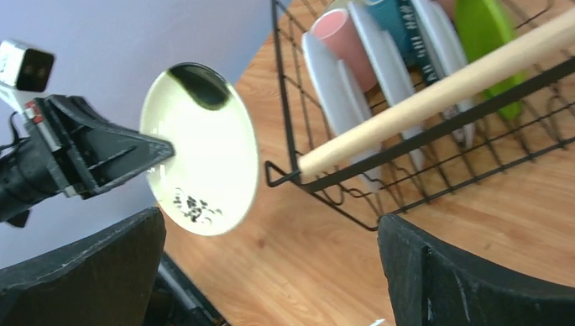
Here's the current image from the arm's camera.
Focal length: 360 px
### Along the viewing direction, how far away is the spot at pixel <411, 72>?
Its depth is about 529mm.

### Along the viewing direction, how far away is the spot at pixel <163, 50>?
Its depth is about 770mm.

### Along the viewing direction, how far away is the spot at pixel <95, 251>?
Its depth is about 96mm.

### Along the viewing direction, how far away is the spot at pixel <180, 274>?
Its depth is about 615mm.

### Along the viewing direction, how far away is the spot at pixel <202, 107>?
Its depth is about 321mm.

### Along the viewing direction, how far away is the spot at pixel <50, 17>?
Its depth is about 638mm.

